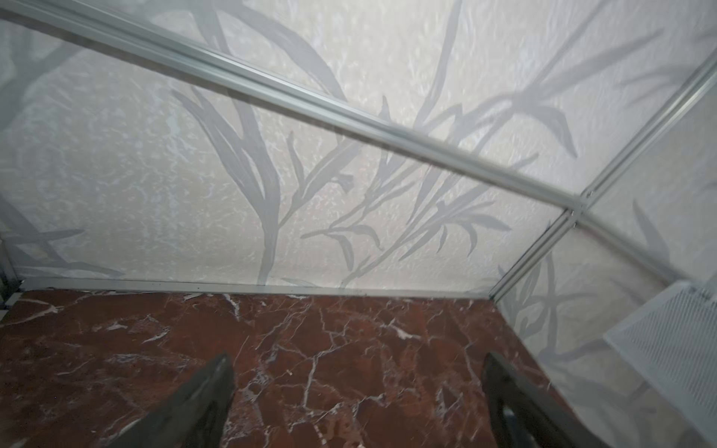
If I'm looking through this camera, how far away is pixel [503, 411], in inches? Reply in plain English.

Measured from the camera, pixel [503, 411] is 3.2 inches away.

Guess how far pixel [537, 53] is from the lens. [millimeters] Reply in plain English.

Along the camera's viewing axis, pixel [537, 53] is 454 millimeters out.

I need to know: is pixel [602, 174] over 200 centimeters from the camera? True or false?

false

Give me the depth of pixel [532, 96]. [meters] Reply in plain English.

Pixel [532, 96] is at a depth of 0.505 meters.

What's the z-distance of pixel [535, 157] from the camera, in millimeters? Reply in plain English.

Relative to the camera, pixel [535, 157] sits at a depth of 605 millimeters.

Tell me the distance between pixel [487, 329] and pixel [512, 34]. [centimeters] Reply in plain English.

The straight-line distance between pixel [487, 329] and pixel [512, 34] is 68.7 centimeters.

